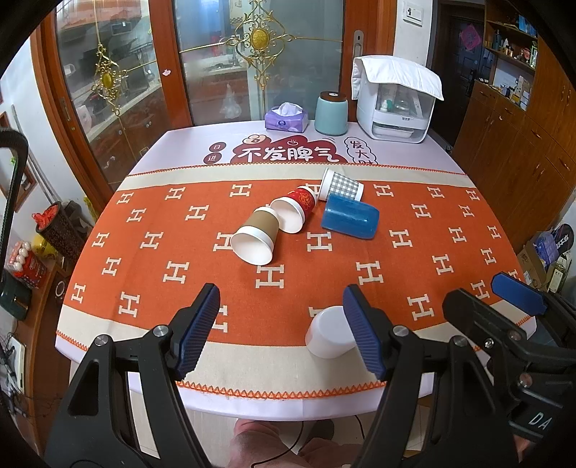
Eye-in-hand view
Question: Estimate the distance that separates point (152, 132) and the cloth located at (399, 72). I need it in mm. A rough figure will do. Return JSON.
Answer: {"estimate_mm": 1340}

Question: Figure out whether point (152, 132) or the cloth located at (399, 72) is nearer the camera. Return JSON.
Answer: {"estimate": "cloth located at (399, 72)"}

Question: closer to camera: point (172, 306) or the teal canister located at (331, 113)? Return JSON.
Answer: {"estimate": "point (172, 306)"}

